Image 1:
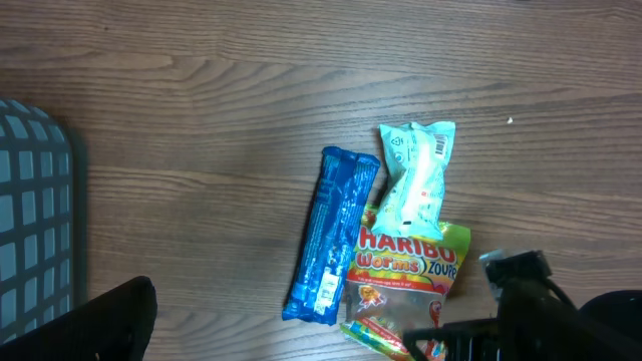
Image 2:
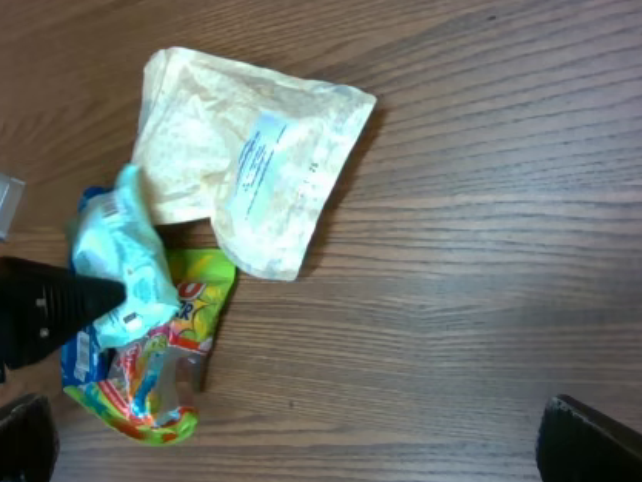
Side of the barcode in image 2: left.
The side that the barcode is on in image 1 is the right.
